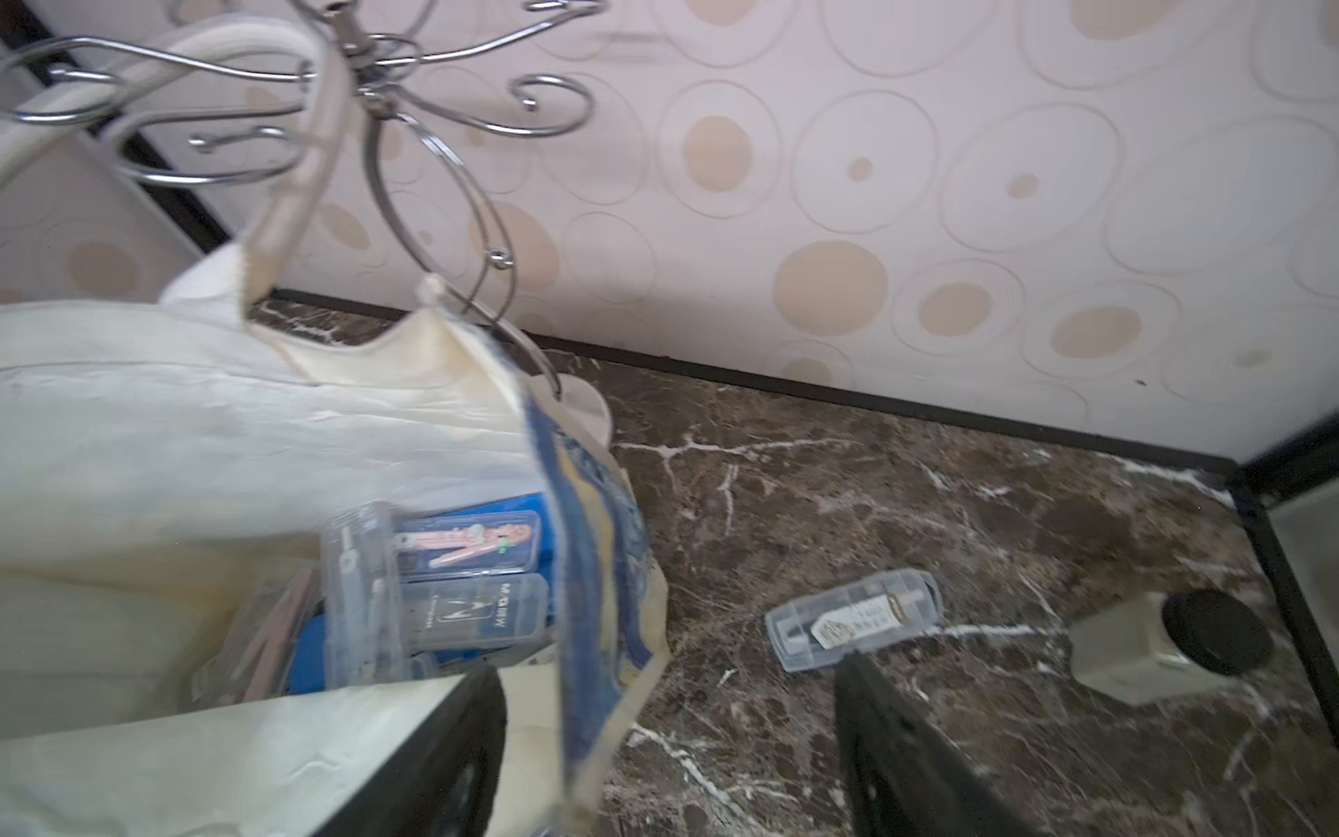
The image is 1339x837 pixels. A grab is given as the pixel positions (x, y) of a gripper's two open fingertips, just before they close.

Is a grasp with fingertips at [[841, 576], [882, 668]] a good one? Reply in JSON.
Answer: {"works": true}

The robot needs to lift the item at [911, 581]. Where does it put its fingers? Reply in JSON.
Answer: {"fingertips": [[837, 577], [879, 670]]}

